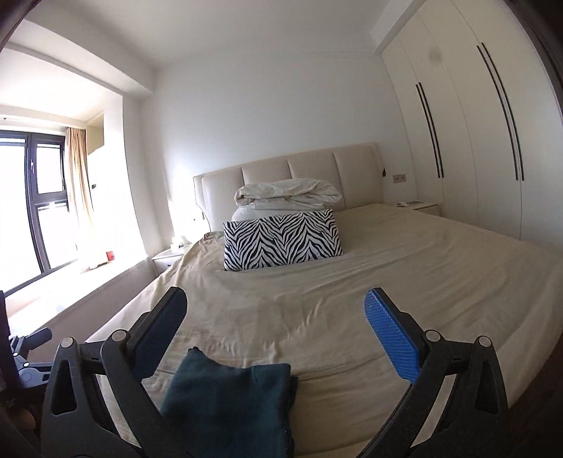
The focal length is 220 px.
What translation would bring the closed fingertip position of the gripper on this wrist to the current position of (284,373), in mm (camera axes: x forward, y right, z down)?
(275, 16, 288)

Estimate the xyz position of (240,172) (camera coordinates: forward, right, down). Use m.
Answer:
(2.215, -0.375, -0.575)

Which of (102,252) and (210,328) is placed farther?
(102,252)

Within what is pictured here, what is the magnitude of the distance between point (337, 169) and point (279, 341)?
1.975 metres

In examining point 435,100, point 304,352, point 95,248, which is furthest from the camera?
point 95,248

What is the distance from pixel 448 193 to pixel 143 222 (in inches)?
130.10

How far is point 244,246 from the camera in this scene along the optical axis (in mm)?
1163

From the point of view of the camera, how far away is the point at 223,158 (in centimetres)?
231.2

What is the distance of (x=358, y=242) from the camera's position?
1170mm

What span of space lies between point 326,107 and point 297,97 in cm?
35.3

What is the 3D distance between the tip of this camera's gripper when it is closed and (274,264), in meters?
0.993

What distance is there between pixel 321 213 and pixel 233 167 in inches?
53.55

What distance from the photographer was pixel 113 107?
6.035 feet

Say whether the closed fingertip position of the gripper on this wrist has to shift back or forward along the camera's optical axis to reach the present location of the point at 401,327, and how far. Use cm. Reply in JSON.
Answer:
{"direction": "back", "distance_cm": 5.7}

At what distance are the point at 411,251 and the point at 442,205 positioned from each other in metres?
1.418

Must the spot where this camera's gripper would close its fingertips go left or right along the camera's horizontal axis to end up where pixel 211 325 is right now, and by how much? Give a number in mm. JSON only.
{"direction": "left", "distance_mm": 221}

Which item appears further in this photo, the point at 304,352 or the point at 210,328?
the point at 210,328

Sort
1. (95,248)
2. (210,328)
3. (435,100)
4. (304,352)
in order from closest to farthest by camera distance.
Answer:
(304,352) < (210,328) < (435,100) < (95,248)

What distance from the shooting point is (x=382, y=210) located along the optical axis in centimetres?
182.4

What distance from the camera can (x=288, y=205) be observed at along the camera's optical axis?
131.3 centimetres

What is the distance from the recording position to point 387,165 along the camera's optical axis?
2236mm

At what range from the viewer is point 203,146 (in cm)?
230.1

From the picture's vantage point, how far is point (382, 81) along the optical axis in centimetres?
202.4

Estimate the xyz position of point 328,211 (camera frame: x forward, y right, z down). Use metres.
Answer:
(1.259, 0.308, -0.093)

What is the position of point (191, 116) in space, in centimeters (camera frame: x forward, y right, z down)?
(223.4, -102.7, -133.3)

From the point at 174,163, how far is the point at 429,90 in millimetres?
2924
